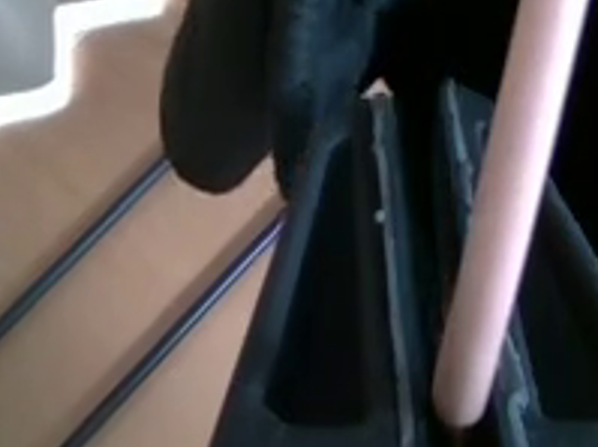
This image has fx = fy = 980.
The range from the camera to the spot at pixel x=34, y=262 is 1223 millimeters.
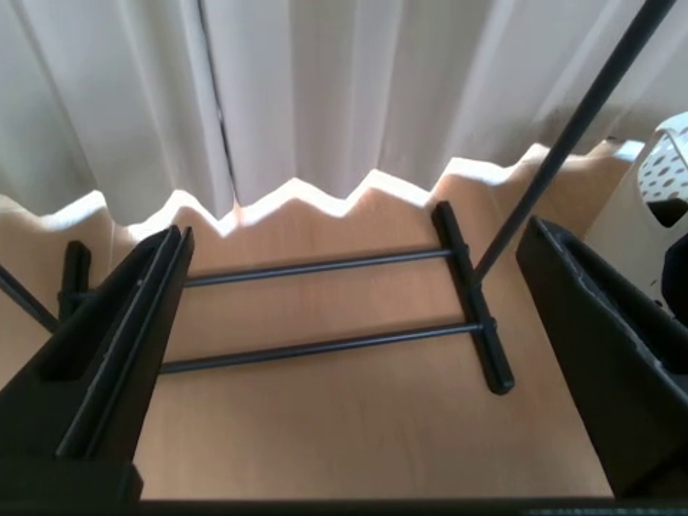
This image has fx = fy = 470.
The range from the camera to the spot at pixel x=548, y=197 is 1093 millimeters.
